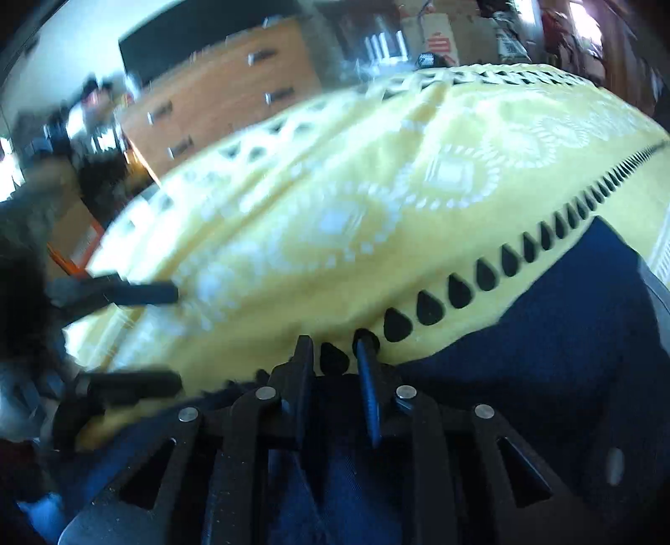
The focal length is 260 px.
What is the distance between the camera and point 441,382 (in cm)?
10.1

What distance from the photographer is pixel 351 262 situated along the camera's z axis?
0.488 feet

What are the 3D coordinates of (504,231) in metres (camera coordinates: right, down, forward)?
(0.099, -0.029, 0.122)

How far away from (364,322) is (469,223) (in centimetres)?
8.4

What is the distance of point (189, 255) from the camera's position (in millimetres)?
181

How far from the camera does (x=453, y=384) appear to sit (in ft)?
0.324

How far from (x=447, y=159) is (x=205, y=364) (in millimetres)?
220

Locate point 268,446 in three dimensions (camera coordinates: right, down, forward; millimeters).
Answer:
(-20, 51, 66)

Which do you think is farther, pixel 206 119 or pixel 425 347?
pixel 206 119

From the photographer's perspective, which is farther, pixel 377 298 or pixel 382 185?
pixel 382 185

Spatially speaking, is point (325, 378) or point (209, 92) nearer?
point (325, 378)

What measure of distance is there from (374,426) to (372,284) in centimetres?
8.2

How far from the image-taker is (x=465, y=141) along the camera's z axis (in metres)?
0.167

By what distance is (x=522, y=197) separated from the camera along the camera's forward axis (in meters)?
0.126

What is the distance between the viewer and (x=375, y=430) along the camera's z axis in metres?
0.069

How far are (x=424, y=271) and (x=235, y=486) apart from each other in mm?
126

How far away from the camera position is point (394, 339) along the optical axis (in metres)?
0.122

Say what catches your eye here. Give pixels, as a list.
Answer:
- garment (545, 356)
